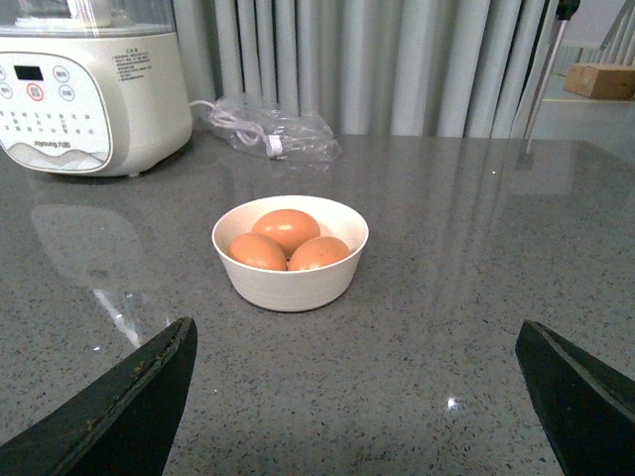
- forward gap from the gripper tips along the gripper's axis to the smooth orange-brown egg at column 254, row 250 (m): 0.170
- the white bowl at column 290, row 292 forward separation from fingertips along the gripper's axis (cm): 14.2
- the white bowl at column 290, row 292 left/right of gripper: left
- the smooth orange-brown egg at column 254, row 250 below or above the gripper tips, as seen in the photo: above
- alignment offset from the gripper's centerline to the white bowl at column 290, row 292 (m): 0.027 left, then 0.095 down
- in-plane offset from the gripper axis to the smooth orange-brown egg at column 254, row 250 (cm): 5.4 left, then 7.9 down
